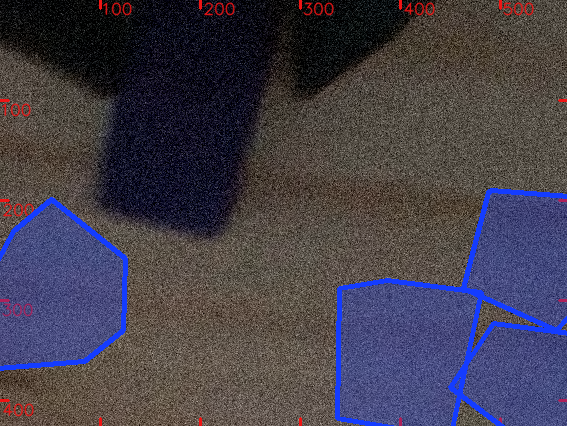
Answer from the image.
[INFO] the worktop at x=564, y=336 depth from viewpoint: 12 cm
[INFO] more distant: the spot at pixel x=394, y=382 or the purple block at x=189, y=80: The spot at pixel x=394, y=382
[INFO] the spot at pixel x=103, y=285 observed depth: 11 cm
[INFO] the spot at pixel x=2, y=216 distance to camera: 11 cm
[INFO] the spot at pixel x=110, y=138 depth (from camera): 10 cm
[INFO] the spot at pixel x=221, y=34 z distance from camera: 9 cm
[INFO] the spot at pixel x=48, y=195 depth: 11 cm
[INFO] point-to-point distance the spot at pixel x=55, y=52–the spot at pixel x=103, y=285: 5 cm
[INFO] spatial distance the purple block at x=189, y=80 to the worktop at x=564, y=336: 9 cm
